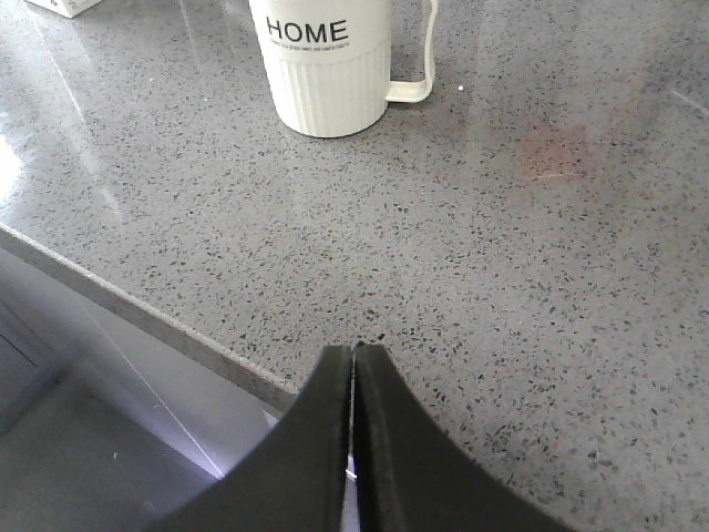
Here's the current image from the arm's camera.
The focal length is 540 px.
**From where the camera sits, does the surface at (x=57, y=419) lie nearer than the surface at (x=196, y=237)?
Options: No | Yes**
No

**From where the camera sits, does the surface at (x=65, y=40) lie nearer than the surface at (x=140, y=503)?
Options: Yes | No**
Yes

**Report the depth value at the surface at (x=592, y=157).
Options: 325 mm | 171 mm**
325 mm

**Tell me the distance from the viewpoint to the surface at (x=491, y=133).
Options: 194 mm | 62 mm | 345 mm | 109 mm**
345 mm

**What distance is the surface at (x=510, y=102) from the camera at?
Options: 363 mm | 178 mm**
363 mm

